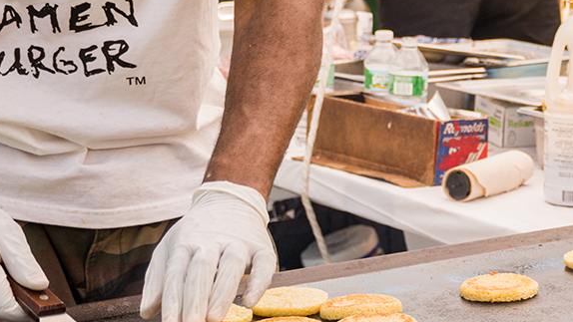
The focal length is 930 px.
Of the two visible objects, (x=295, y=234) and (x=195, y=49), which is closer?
(x=195, y=49)

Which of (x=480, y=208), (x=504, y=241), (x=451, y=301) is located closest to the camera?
(x=451, y=301)

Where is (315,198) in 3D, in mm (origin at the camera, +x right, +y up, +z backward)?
(79, -102, -2512)

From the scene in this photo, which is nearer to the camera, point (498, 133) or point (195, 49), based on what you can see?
point (195, 49)

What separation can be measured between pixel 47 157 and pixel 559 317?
3.01 feet

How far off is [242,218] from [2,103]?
54 cm

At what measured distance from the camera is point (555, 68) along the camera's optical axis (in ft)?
6.78

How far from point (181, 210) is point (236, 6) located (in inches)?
15.5

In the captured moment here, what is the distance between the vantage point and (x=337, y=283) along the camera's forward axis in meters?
1.60

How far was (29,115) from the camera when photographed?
1.62 metres

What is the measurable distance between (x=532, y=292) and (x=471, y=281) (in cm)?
10

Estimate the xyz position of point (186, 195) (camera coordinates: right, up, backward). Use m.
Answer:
(-0.19, -0.06, -1.76)

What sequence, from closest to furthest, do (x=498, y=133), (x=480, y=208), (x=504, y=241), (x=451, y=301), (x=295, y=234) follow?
(x=451, y=301), (x=504, y=241), (x=480, y=208), (x=498, y=133), (x=295, y=234)

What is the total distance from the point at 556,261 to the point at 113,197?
805 mm

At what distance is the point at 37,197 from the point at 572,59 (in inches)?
46.8

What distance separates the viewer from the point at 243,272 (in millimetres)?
1267

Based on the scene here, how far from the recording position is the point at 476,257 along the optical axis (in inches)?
66.7

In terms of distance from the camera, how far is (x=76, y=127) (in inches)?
64.2

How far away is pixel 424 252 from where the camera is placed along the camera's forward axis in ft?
5.66

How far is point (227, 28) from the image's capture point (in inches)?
101

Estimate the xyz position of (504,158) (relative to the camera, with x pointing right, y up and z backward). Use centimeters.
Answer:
(53, 1, -226)

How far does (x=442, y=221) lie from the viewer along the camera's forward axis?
2152 millimetres

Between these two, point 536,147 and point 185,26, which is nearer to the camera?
point 185,26
